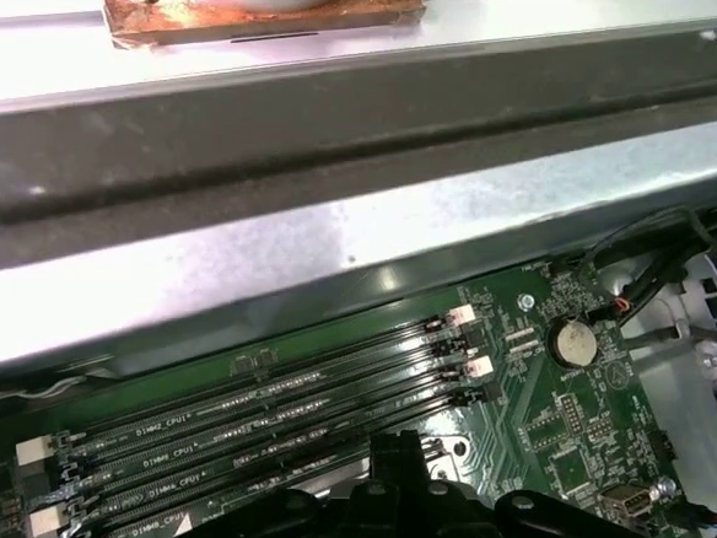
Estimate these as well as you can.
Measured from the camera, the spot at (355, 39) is 25 centimeters away.
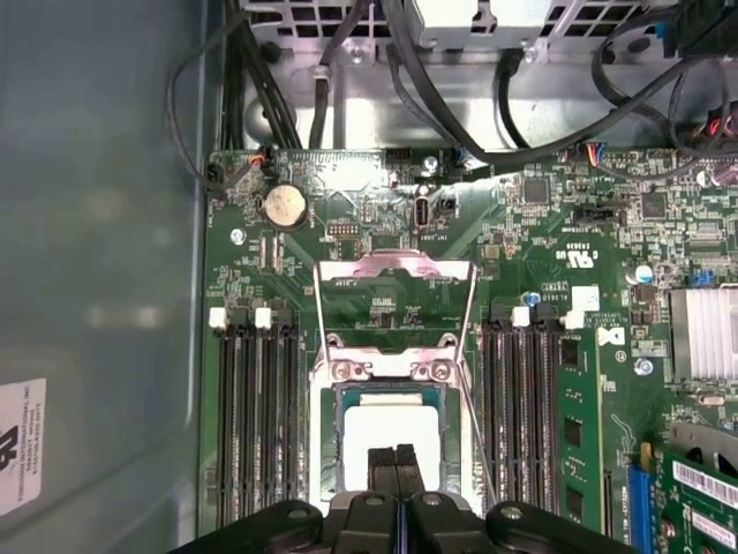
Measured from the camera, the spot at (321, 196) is 23 centimeters away.
